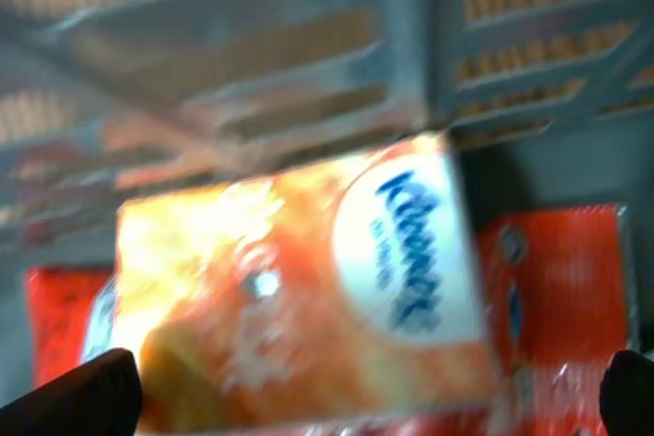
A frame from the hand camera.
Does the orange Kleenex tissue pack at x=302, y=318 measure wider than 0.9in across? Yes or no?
Yes

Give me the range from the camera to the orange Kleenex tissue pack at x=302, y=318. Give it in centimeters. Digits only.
9

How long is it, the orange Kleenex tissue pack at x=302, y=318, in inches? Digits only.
3

